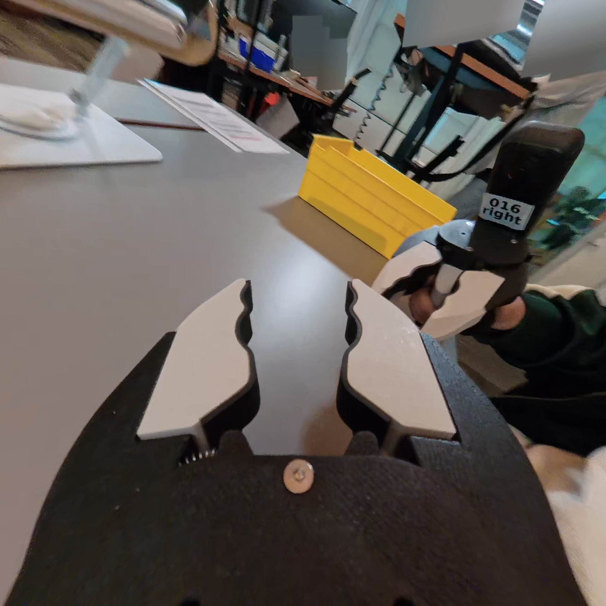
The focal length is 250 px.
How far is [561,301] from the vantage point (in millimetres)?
312

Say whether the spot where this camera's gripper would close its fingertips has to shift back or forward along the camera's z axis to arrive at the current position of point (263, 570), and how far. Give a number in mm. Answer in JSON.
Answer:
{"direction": "back", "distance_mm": 105}

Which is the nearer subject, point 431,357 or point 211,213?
point 431,357

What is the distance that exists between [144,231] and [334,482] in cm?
27.7

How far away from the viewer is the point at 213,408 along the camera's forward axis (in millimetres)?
66

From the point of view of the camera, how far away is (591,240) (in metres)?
2.825

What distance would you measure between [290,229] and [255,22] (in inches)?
60.24

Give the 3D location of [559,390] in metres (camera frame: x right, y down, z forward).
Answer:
(0.324, 0.111, 0.322)

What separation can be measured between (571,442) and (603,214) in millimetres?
5072

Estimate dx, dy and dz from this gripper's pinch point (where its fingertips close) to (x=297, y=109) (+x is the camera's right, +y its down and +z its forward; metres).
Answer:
(-0.071, -2.542, 3.212)

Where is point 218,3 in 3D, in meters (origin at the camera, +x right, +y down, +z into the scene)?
(-0.340, -1.205, 1.024)

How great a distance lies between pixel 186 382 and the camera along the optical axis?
7.3cm

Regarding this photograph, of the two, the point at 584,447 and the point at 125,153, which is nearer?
the point at 584,447

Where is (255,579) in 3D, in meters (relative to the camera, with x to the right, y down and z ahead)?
(-0.007, 0.042, 0.038)

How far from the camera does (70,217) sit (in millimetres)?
221

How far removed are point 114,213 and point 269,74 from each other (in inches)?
109.30

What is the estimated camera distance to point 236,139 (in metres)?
0.556

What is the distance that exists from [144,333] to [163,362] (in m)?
0.121

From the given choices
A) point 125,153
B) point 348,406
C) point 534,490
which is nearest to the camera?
point 534,490

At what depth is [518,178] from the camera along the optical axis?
0.635ft

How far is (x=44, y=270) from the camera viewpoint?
180 millimetres

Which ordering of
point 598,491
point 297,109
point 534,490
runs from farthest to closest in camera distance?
point 297,109 > point 598,491 > point 534,490

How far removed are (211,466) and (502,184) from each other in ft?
0.885

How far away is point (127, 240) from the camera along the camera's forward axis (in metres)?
0.231

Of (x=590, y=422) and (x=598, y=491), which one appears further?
(x=590, y=422)

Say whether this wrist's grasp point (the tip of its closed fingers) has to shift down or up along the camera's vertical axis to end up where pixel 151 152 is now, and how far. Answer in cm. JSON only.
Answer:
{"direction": "up", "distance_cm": 20.0}

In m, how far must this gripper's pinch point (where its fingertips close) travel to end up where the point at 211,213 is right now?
0.233
